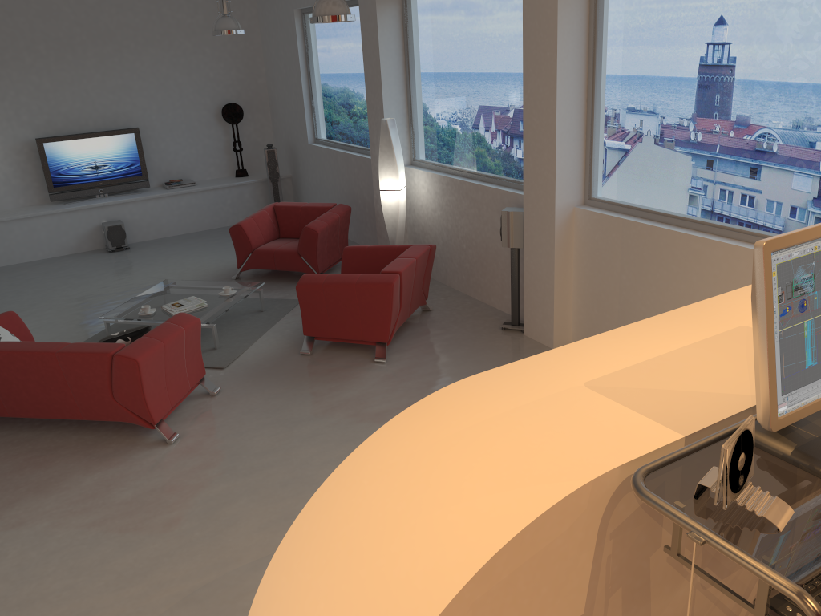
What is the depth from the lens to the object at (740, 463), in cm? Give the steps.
Edges: (752, 415), (752, 530)
Real span parallel to the image plane ~ 20.2 cm
Span in the image = 530 - 415 = 115 px
Focal length ~ 710 px
Depth = focal length * real span / span in the image = 710 * 20.2 / 115 = 124.7 cm
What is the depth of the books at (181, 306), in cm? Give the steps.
Edges: (165, 311), (204, 300)
Real span parallel to the image plane ~ 38.5 cm
Span in the image = sqrt((204 - 165)**2 + (311 - 300)**2) = 41 px
Depth = focal length * real span / span in the image = 710 * 38.5 / 41 = 666.7 cm
